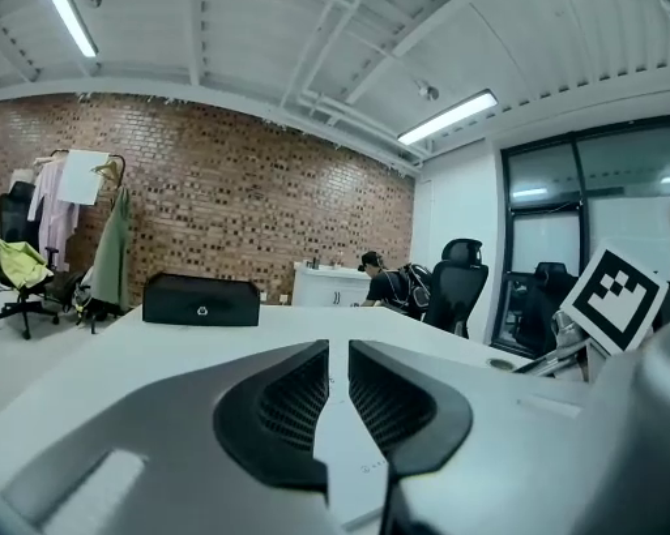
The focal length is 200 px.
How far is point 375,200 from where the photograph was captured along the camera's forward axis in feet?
8.666

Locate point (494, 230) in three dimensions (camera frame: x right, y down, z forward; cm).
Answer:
(184.9, -39.7, 188.3)

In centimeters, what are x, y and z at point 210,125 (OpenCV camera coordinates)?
(-136.1, -150.5, 160.8)

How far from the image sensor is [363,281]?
211.3 cm

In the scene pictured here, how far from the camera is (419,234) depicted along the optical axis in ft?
9.405

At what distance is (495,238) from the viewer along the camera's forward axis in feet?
6.145

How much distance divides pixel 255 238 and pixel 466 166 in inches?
111.71

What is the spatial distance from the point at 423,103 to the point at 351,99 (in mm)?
866

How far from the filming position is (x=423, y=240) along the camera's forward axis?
109.92 inches

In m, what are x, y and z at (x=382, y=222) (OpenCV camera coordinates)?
(0.677, -0.644, 2.728)

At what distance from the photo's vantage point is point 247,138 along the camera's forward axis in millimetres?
1808

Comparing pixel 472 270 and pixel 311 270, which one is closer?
pixel 472 270

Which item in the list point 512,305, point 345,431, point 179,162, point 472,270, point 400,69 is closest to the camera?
point 345,431

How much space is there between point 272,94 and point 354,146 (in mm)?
1264

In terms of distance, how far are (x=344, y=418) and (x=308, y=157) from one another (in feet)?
8.161

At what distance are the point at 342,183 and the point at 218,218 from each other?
1541 mm

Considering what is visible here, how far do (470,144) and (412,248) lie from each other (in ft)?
5.802

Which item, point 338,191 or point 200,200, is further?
point 338,191

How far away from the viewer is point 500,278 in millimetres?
1967

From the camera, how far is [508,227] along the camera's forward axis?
1900 mm

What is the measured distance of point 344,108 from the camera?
69.70 inches

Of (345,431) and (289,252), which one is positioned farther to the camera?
(289,252)

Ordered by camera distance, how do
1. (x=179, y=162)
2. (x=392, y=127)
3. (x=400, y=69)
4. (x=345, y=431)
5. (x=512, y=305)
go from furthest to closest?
(x=392, y=127)
(x=512, y=305)
(x=179, y=162)
(x=400, y=69)
(x=345, y=431)
